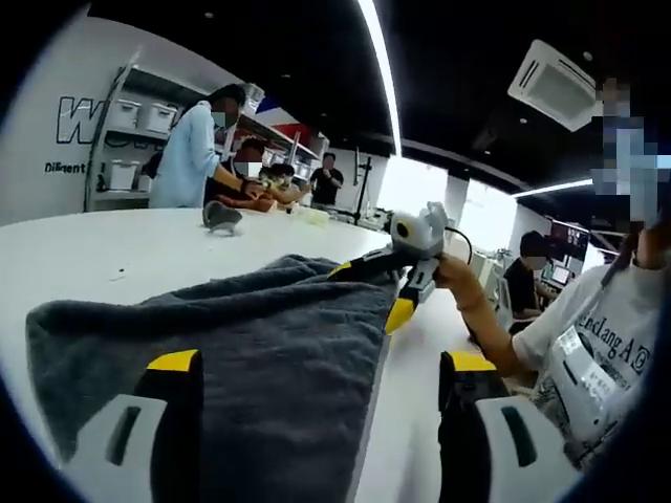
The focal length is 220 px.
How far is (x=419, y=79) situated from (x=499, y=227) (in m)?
4.524

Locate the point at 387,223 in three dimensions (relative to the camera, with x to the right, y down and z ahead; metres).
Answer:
(0.953, -0.495, 3.535)

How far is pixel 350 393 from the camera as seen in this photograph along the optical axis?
6.98 inches

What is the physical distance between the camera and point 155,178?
34.83 inches

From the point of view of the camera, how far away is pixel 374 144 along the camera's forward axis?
17.945ft

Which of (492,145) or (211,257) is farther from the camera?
(492,145)

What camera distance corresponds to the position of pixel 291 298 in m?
0.323

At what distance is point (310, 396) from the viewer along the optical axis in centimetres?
16.3

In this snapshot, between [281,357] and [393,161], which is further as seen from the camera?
[393,161]

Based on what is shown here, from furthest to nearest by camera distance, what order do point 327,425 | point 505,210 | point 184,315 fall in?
point 505,210, point 184,315, point 327,425

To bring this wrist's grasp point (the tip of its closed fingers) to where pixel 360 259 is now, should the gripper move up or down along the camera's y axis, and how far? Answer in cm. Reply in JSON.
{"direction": "up", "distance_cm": 4.1}

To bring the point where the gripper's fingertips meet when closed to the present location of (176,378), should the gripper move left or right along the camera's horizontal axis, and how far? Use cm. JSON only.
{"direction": "left", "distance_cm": 6.2}

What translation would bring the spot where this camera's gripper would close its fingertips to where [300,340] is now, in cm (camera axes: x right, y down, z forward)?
(-3.1, 5.0, 11.9)

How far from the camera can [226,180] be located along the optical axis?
41.44 inches

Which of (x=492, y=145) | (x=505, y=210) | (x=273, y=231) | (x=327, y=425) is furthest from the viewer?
(x=505, y=210)

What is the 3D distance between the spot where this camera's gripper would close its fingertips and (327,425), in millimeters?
86

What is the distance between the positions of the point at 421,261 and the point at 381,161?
606.0 centimetres

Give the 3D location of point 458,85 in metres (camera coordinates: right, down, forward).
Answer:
(1.709, -2.226, 1.892)

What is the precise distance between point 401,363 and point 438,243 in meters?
0.178

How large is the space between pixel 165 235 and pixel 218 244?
0.163m

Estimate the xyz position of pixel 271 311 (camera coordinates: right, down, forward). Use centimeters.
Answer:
(-7.9, 7.9, 28.6)

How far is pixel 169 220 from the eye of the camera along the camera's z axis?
0.626m

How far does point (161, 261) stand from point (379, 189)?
5.879 metres

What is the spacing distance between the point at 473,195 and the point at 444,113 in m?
2.930

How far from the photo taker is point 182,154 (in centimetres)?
87.7

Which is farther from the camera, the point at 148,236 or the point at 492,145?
the point at 492,145

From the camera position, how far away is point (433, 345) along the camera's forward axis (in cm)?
30.0
